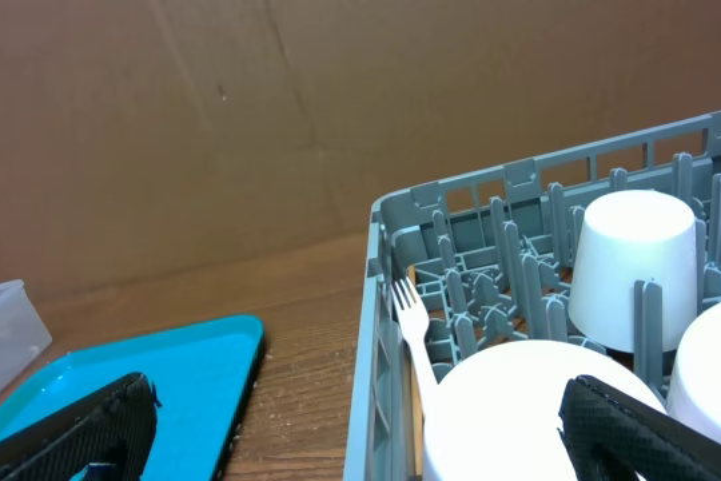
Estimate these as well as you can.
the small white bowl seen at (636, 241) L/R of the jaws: right
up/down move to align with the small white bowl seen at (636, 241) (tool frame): down 4.2 centimetres
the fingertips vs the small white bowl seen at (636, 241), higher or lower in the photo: lower
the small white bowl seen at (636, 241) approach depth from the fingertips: 17.3 centimetres
